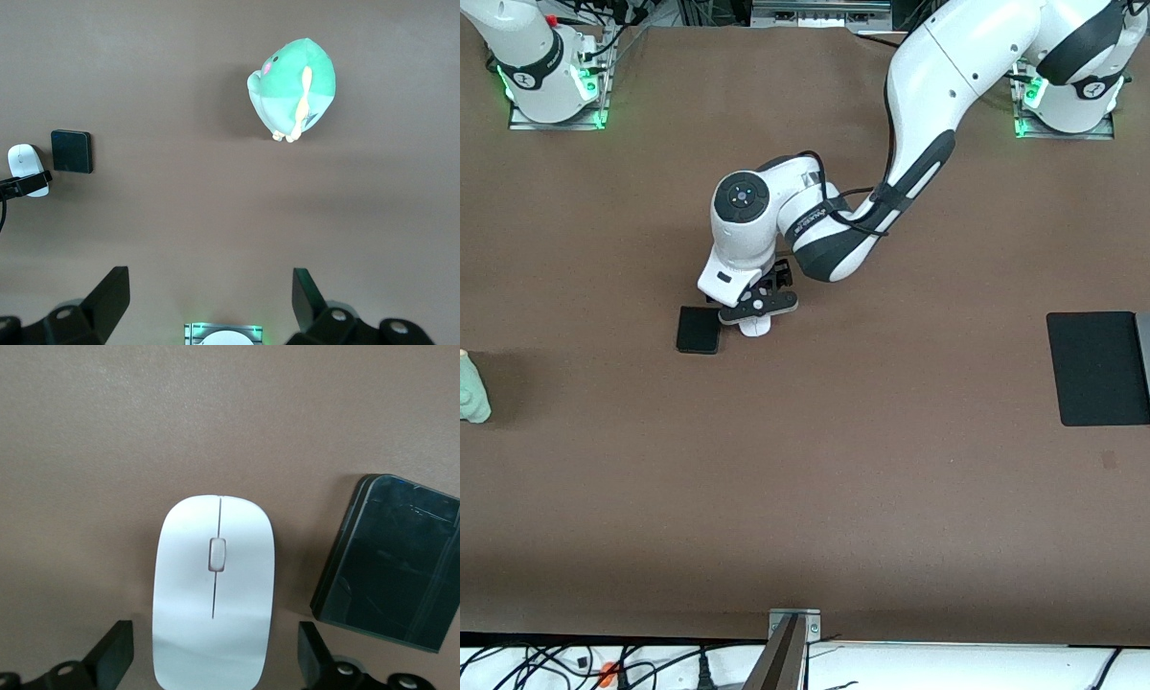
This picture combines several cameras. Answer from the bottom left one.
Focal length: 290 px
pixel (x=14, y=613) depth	15.8cm
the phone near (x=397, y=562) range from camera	14.7cm
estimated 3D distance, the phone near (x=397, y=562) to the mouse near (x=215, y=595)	9.5cm
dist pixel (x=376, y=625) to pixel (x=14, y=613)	19.5cm
